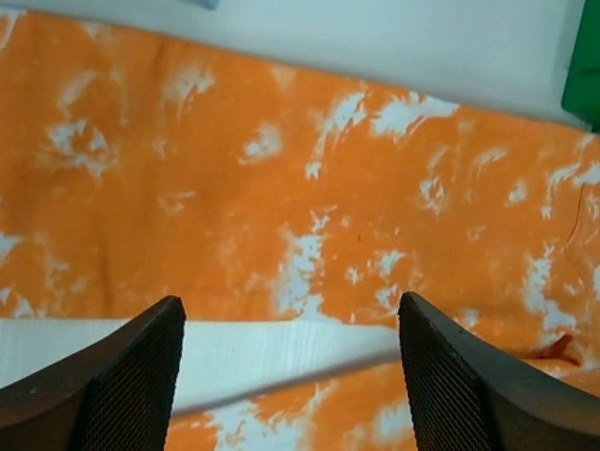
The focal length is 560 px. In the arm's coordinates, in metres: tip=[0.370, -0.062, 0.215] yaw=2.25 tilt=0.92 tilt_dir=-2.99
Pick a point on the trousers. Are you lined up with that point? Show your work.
Trousers: pixel (257, 178)
Going straight down, the gripper lands at: (97, 235)
Error right in the picture ≈ 0.106 m
Error up in the picture ≈ 0.030 m
Picture right, in the arm's axes = (cos(yaw), sin(yaw)) = (cos(2.25), sin(2.25)) = (-0.628, 0.778)
Picture up, in the arm's axes = (-sin(yaw), cos(yaw)) = (-0.778, -0.628)
Move = error right × picture right + error up × picture up = 0.106 × (-0.628, 0.778) + 0.030 × (-0.778, -0.628) = (-0.090, 0.064) m
New position = tip + move = (0.370, -0.062) + (-0.090, 0.064) = (0.280, 0.002) m
Length of the move = √((-0.090)² + 0.064²) = 0.110 m
Lined up (within 0.02 m)? 0.110 ≥ 0.02, so no
